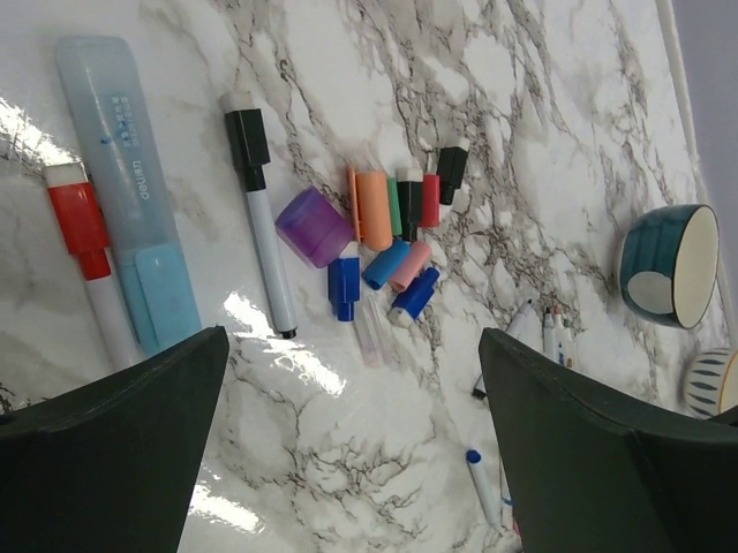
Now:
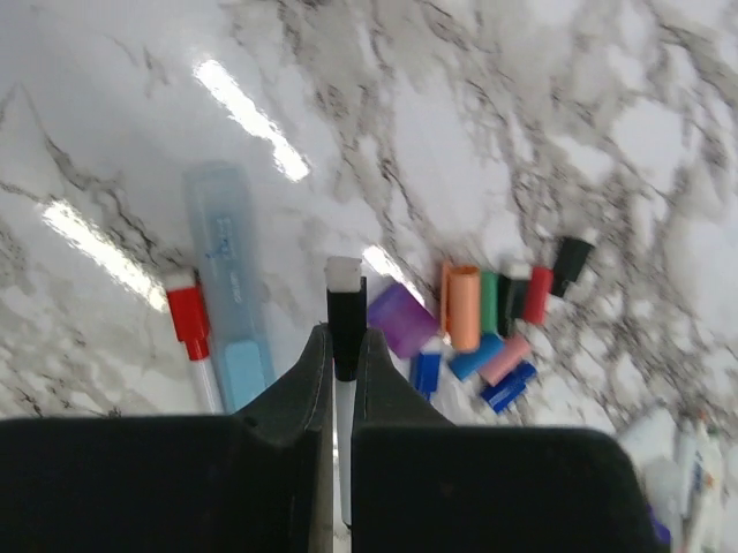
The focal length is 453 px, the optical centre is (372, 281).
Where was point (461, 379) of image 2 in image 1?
[376, 290]
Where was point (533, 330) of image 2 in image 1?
[429, 239]
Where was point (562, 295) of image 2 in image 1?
[450, 201]
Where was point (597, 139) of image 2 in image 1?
[455, 63]
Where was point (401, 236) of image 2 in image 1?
[305, 141]
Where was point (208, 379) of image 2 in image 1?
[114, 301]
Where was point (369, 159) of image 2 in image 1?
[266, 57]
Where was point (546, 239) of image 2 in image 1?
[427, 150]
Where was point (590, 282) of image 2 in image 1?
[466, 193]
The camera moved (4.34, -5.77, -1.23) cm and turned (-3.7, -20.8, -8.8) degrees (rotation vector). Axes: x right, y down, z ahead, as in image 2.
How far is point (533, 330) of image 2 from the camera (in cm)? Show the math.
Same point in image 1: (429, 239)
Lens distortion: small
With the camera's turn undone = (429, 239) rotated by (3.7, 20.8, 8.8) degrees = (623, 226)
Shift in y = 226 - 330 = -104 px
Pixels from centre = 226 - 281 = -55 px
Depth = (focal length * move down - pixels from centre * move ahead) / shift = (453 * (-5.77) - (-55) * (-1.23)) / (-104) = (-2613.81 - 67.65) / (-104) = -2681.46 / (-104) = 25.8 cm
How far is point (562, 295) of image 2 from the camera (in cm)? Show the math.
Same point in image 1: (450, 201)
Lens distortion: small
With the camera's turn undone = (450, 201) rotated by (3.7, 20.8, 8.8) degrees = (658, 185)
Shift in y = 185 - 295 = -110 px
Pixels from centre = 185 - 281 = -96 px
Depth = (focal length * move down - pixels from centre * move ahead) / shift = (453 * (-5.77) - (-96) * (-1.23)) / (-110) = (-2613.81 - 118.08) / (-110) = -2731.89 / (-110) = 24.8 cm
